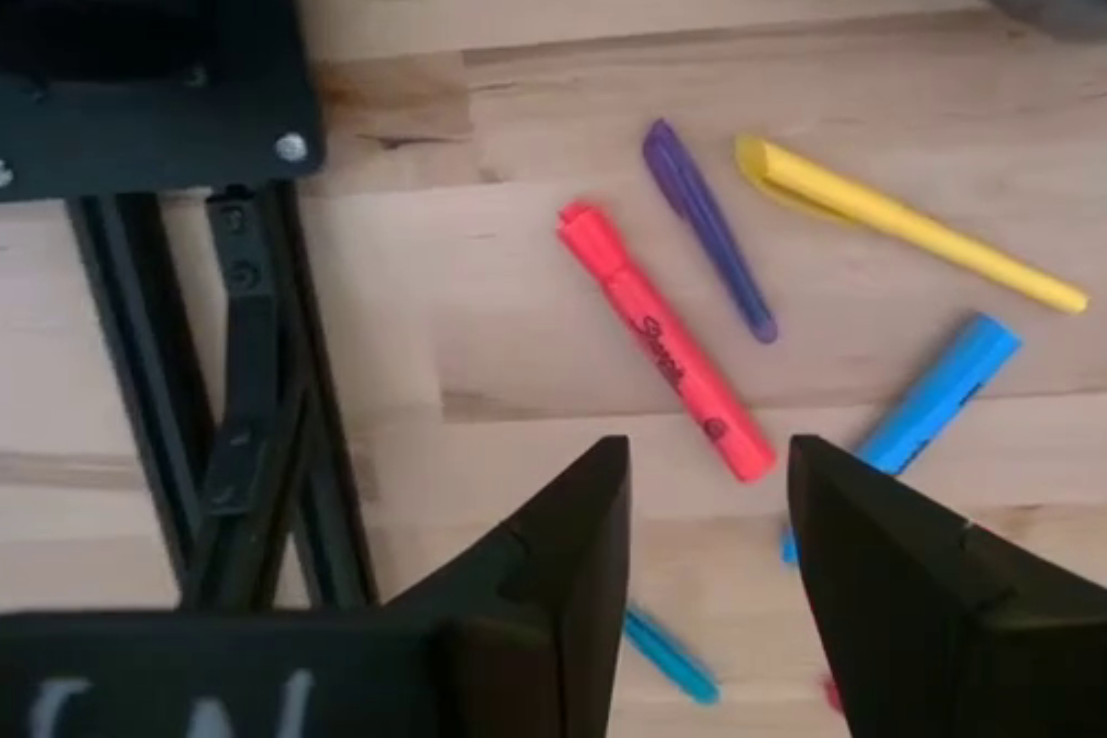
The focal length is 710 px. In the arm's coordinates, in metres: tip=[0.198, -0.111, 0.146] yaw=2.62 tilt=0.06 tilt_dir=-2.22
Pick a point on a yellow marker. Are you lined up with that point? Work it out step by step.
Yellow marker: at (906, 220)
Going straight down, the gripper lands at: (674, 275)
Error right in the picture: about 0.081 m
Error up in the picture: about 0.021 m
Picture right, in the arm's axes = (cos(yaw), sin(yaw)) = (cos(2.62), sin(2.62)) = (-0.867, 0.498)
Picture up, in the arm's axes = (-sin(yaw), cos(yaw)) = (-0.498, -0.867)
Move = error right * picture right + error up * picture up = 0.081 * (-0.867, 0.498) + 0.021 * (-0.498, -0.867) = (-0.081, 0.022) m
Target = tip + move = (0.198, -0.111) + (-0.081, 0.022) = (0.117, -0.089) m
Length of the move = sqrt((-0.081)^2 + 0.022^2) = 0.084 m
Lined up (within 0.02 m)? 0.084 >= 0.02, so no
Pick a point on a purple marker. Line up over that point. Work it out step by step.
Purple marker: at (706, 227)
Going straight down, the gripper lands at: (674, 275)
Error right in the picture: about 0.011 m
Error up in the picture: about 0.019 m
Picture right, in the arm's axes = (cos(yaw), sin(yaw)) = (cos(2.62), sin(2.62)) = (-0.867, 0.498)
Picture up, in the arm's axes = (-sin(yaw), cos(yaw)) = (-0.498, -0.867)
Move = error right * picture right + error up * picture up = 0.011 * (-0.867, 0.498) + 0.019 * (-0.498, -0.867) = (-0.019, -0.011) m
Target = tip + move = (0.198, -0.111) + (-0.019, -0.011) = (0.179, -0.122) m
Length of the move = sqrt((-0.019)^2 + (-0.011)^2) = 0.022 m
Lined up to begin with (within 0.02 m)? 0.022 >= 0.02, so no
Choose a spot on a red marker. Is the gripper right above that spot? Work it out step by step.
Red marker: at (662, 341)
Going straight down, the gripper lands at: (674, 275)
Error right in the picture: about -0.005 m
Error up in the picture: about -0.022 m
Picture right, in the arm's axes = (cos(yaw), sin(yaw)) = (cos(2.62), sin(2.62)) = (-0.867, 0.498)
Picture up, in the arm's axes = (-sin(yaw), cos(yaw)) = (-0.498, -0.867)
Move = error right * picture right + error up * picture up = -0.005 * (-0.867, 0.498) + (-0.022) * (-0.498, -0.867) = (0.015, 0.017) m
Target = tip + move = (0.198, -0.111) + (0.015, 0.017) = (0.213, -0.094) m
Length of the move = sqrt(0.015^2 + 0.017^2) = 0.023 m
Lined up (within 0.02 m)? 0.023 >= 0.02, so no
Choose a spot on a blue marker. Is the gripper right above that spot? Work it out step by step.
Blue marker: at (921, 405)
Going straight down, the gripper lands at: (674, 275)
Error right in the picture: about 0.090 m
Error up in the picture: about -0.044 m
Picture right, in the arm's axes = (cos(yaw), sin(yaw)) = (cos(2.62), sin(2.62)) = (-0.867, 0.498)
Picture up, in the arm's axes = (-sin(yaw), cos(yaw)) = (-0.498, -0.867)
Move = error right * picture right + error up * picture up = 0.090 * (-0.867, 0.498) + (-0.044) * (-0.498, -0.867) = (-0.056, 0.083) m
Target = tip + move = (0.198, -0.111) + (-0.056, 0.083) = (0.142, -0.028) m
Length of the move = sqrt((-0.056)^2 + 0.083^2) = 0.100 m
Lined up (within 0.02 m)? 0.100 >= 0.02, so no
